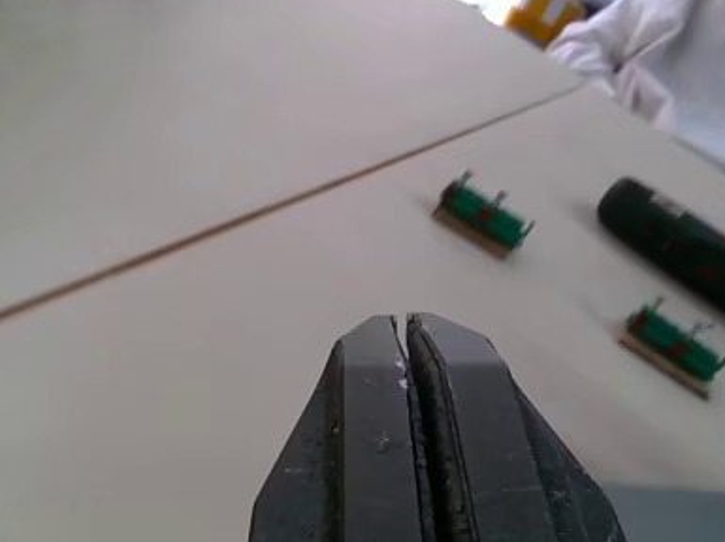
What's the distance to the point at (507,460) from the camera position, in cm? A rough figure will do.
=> 7 cm
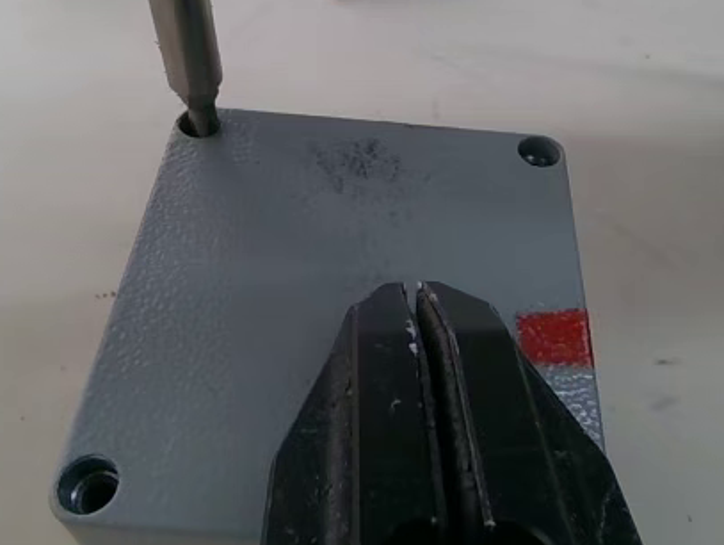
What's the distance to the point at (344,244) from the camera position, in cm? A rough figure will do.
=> 11 cm
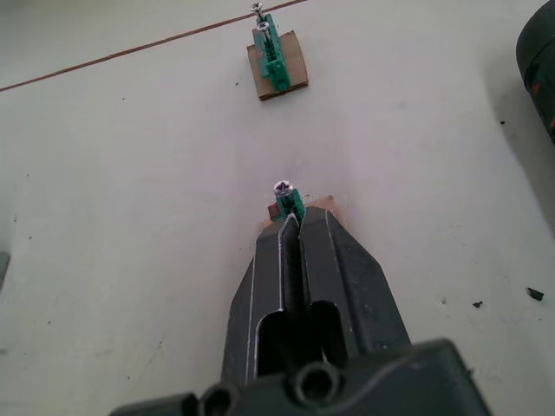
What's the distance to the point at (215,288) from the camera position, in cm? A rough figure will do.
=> 11 cm
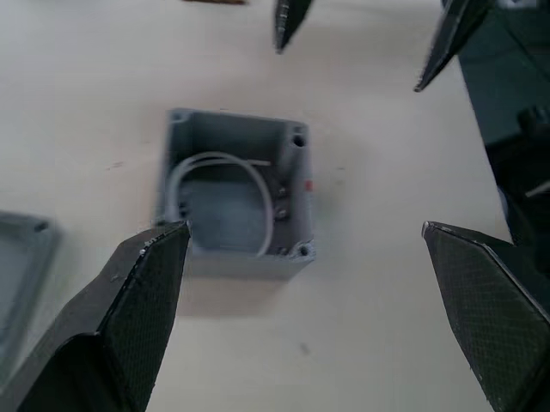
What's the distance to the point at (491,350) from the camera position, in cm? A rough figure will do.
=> 7 cm
